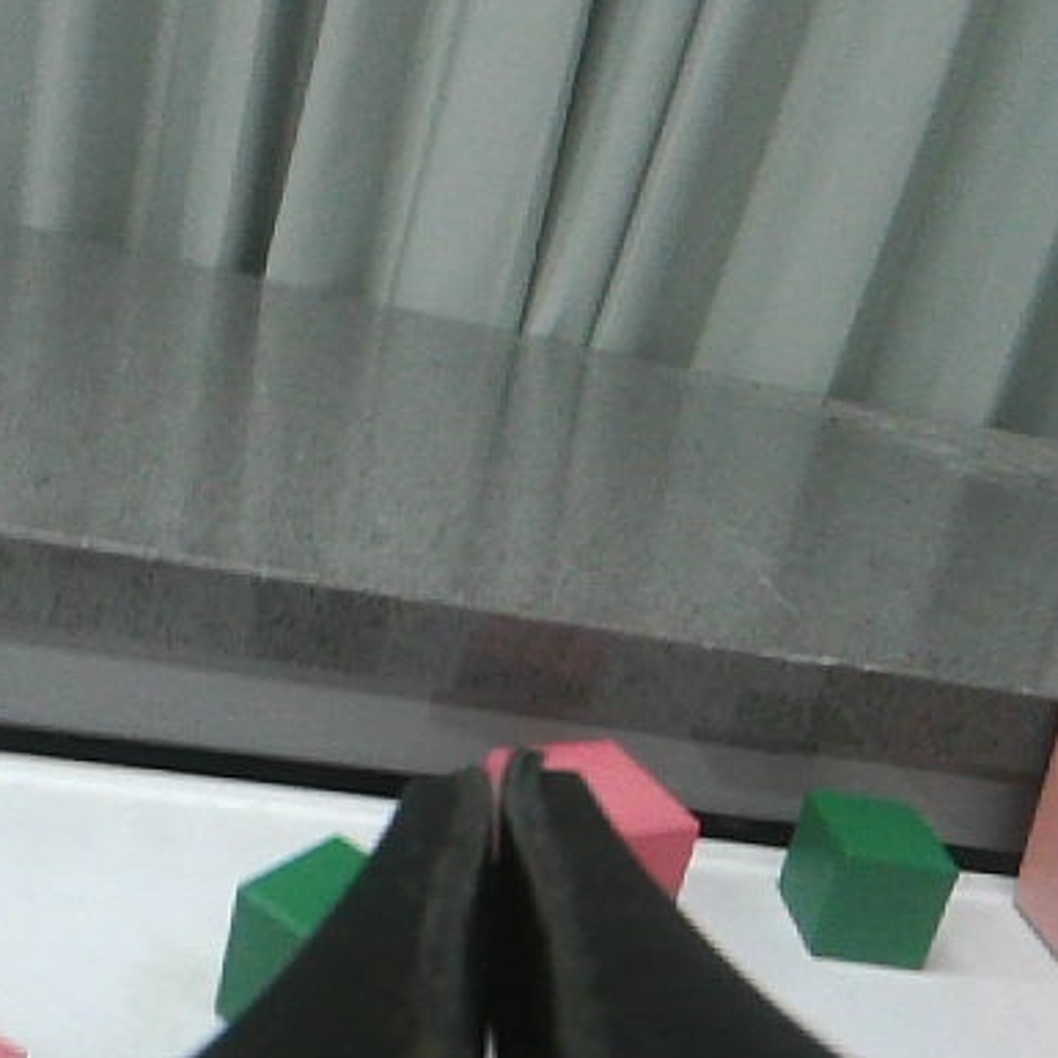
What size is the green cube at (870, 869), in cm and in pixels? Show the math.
True size ≈ 7.0 cm
Endpoints: (840, 956), (894, 801)
Size in pixels = √((894 - 840)² + (956 - 801)²) = 164 px
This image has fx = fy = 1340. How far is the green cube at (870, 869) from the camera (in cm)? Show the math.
Distance = focal length × true size / size in pixels = 1340 × 7.0 / 164 = 57.2 cm
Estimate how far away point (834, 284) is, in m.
1.21
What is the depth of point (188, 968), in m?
0.46
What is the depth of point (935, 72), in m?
1.14
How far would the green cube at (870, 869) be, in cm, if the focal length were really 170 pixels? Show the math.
Distance = focal length × true size / size in pixels = 170 × 7.0 / 164 = 7.3 cm
